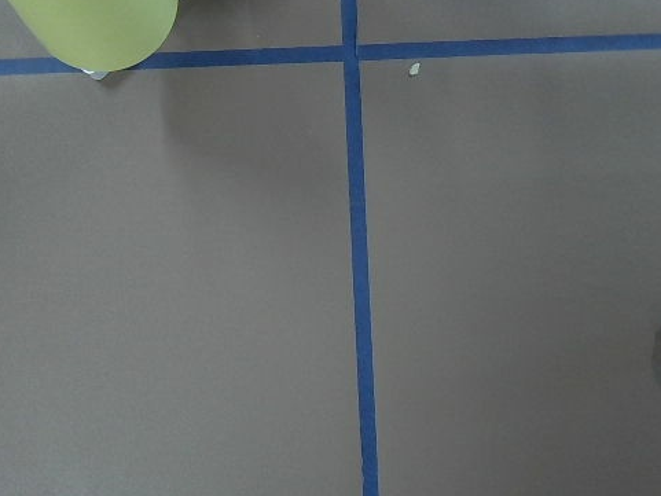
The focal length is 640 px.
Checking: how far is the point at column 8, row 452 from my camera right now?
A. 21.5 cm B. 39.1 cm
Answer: B
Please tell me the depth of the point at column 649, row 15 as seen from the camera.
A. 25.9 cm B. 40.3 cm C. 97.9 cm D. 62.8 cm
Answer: B
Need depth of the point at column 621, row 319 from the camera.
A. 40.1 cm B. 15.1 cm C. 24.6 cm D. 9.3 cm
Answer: A
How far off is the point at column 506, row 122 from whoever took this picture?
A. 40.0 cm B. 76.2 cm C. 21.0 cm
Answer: A
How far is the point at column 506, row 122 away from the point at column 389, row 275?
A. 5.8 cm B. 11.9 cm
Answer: B
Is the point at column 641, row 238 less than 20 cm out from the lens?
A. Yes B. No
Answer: B
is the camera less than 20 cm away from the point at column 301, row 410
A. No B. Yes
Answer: A
